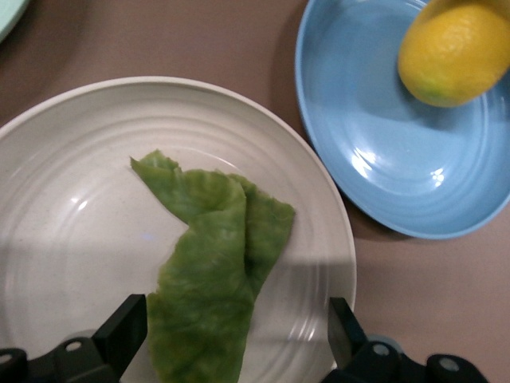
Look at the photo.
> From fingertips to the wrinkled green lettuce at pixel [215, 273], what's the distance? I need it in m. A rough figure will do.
0.03
